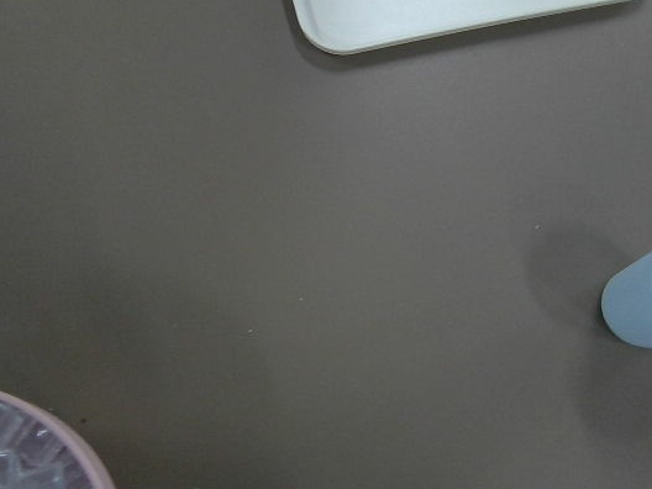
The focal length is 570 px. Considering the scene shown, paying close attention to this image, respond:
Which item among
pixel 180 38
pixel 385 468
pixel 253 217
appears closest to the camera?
pixel 385 468

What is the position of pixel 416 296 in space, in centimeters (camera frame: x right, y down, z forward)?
(6.6, 3.8, 41.3)

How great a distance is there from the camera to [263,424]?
38.9cm

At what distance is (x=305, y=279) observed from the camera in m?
0.413

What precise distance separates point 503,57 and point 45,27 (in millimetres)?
358

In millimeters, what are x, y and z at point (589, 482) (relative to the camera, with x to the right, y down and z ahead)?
(182, 164, 389)

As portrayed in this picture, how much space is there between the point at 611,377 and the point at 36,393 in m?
0.400

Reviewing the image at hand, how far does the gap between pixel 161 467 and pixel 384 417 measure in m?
0.153

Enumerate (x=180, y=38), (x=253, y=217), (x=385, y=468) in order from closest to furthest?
(x=385, y=468) → (x=253, y=217) → (x=180, y=38)

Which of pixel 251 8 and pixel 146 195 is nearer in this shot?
pixel 146 195

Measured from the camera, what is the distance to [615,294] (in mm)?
392

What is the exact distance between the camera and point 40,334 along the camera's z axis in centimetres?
39.7

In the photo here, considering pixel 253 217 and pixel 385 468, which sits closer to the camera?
pixel 385 468

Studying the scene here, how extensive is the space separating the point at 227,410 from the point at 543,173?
0.957ft

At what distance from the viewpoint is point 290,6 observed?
0.461m

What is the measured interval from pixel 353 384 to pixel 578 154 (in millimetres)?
247

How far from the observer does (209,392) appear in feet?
1.288

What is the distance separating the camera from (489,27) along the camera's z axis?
46.5cm

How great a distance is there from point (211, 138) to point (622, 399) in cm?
35.4

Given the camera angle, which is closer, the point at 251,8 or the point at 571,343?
the point at 571,343

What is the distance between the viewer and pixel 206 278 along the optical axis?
410mm

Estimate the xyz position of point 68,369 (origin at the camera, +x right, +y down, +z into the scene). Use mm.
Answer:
(-175, 85, 392)

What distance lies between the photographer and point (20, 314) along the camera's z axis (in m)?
0.399
